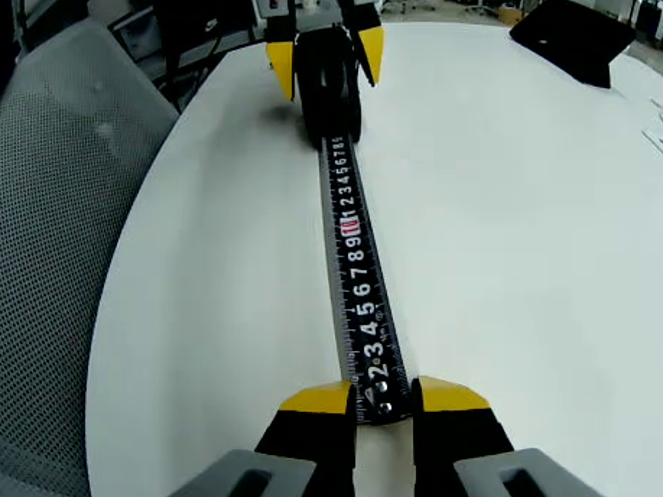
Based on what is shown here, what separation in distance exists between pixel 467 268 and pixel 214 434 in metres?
0.157

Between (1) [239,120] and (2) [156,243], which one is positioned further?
(1) [239,120]

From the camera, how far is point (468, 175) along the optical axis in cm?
19.4

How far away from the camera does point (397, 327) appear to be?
141 millimetres

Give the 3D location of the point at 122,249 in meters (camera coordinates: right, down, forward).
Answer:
(-0.171, 0.002, 0.206)

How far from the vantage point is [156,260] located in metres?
0.192

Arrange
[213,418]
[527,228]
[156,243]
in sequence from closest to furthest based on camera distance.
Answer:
[213,418]
[527,228]
[156,243]

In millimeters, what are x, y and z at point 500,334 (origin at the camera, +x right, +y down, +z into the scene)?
(80, 43, 128)

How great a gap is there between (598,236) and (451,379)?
143mm

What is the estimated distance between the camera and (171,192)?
0.235 meters

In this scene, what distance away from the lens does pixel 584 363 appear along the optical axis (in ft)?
0.351

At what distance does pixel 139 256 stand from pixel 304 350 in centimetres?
14.8

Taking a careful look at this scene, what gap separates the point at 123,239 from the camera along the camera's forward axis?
0.699ft

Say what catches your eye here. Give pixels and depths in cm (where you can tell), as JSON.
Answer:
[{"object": "case", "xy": [332, 78], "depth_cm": 18.9}, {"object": "grey mesh chair", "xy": [23, 230]}]

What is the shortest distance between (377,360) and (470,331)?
1.88 inches

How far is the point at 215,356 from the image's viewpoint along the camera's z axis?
14.6 cm

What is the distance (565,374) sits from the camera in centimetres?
10.7

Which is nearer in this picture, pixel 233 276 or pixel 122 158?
pixel 233 276
